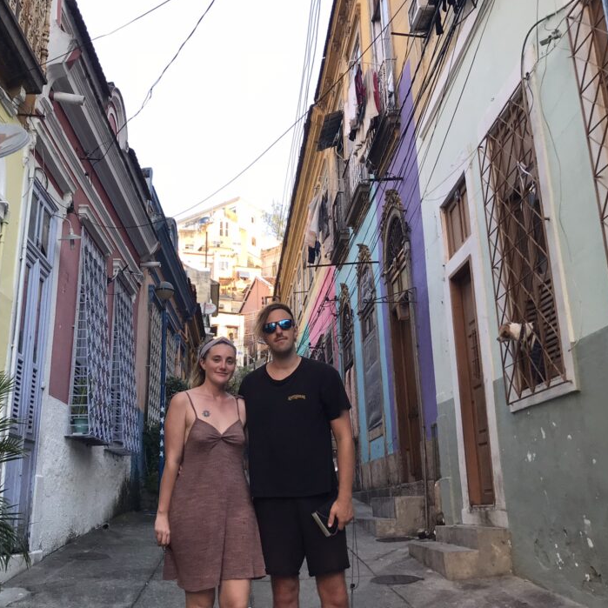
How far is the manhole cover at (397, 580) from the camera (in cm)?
519.1
